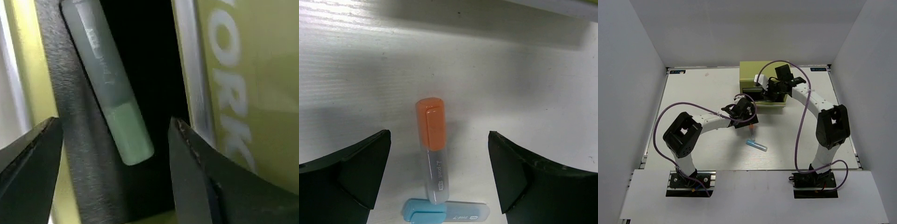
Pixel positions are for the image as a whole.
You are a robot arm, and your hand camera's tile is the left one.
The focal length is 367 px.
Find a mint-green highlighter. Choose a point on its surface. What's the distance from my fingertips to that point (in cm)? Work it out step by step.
Where the fingertips would meet: at (114, 127), depth ≈ 14.9 cm
Mint-green highlighter: at (108, 77), depth ≈ 23.0 cm
Forward = object depth - fingertip depth = 23.0 - 14.9 = 8.1 cm
Right of the fingertips ≈ -0.8 cm
Down from the fingertips ≈ -2.3 cm
Straight-line distance = √(forward² + right² + down²) = √(8.1² + (-0.8)² + (-2.3)²) = 8.5 cm
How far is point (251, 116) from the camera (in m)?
0.110
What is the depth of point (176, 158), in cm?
12.8
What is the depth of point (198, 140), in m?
0.118
